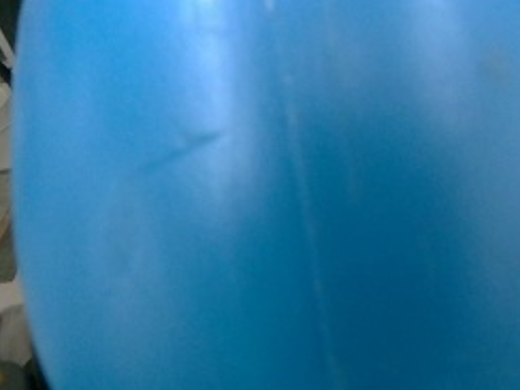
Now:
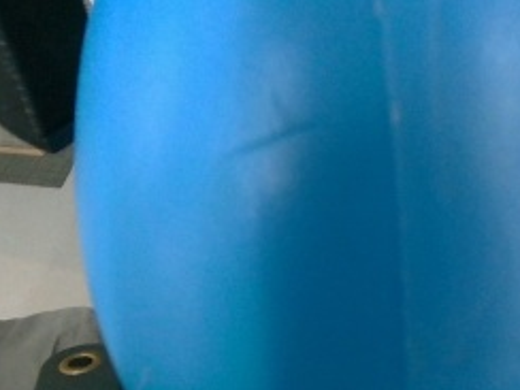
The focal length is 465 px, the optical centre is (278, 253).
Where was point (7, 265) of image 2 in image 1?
out of view
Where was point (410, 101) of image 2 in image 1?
moved
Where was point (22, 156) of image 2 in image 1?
out of view
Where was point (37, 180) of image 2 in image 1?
out of view
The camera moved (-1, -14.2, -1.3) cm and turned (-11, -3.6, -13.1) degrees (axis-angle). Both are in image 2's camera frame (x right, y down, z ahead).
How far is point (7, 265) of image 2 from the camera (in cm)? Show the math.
Same point in image 1: out of view, so can't triangulate
Depth ~ 114.9 cm
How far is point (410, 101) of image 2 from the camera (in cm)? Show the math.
Same point in image 1: it moved, so can't triangulate
Depth ~ 4.6 cm
